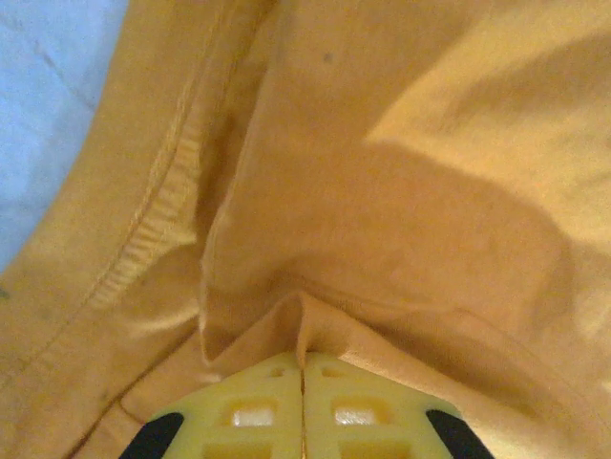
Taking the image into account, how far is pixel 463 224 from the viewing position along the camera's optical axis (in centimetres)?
10.2

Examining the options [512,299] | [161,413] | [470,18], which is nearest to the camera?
[161,413]

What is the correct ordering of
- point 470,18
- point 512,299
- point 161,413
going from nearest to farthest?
1. point 161,413
2. point 470,18
3. point 512,299

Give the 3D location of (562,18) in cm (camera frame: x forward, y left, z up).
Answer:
(8.8, -6.2, 5.0)

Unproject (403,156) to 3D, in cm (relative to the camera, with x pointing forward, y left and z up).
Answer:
(9.4, -2.6, 1.9)

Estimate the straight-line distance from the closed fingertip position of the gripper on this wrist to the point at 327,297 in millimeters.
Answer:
20

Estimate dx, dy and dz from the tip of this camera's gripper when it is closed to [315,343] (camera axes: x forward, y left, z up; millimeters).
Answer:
(1, -3, 7)

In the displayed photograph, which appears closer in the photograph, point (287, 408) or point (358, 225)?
point (287, 408)

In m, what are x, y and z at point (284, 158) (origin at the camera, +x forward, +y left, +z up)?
(0.091, 0.004, 0.018)

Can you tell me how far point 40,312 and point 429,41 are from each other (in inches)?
4.84

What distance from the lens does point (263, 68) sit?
0.285 feet

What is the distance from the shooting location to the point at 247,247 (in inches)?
3.82

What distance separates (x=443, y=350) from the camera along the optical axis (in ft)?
0.356

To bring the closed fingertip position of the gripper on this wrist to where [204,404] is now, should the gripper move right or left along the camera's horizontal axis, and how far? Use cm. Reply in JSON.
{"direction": "left", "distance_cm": 1.8}

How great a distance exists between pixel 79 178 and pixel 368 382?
0.272 ft

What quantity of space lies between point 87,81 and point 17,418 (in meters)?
0.099

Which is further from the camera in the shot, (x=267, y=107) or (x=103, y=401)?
(x=103, y=401)

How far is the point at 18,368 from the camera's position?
0.106 metres

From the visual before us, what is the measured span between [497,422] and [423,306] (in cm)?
4.5

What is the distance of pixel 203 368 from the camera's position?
107 millimetres

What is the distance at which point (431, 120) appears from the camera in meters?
0.092

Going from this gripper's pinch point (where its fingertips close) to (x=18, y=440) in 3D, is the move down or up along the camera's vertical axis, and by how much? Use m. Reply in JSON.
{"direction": "down", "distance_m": 0.027}

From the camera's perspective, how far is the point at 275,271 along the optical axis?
0.329 feet

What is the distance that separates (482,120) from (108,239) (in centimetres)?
10.1

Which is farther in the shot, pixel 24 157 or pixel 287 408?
pixel 24 157

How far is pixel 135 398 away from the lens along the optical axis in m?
0.110

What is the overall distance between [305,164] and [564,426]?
0.376ft
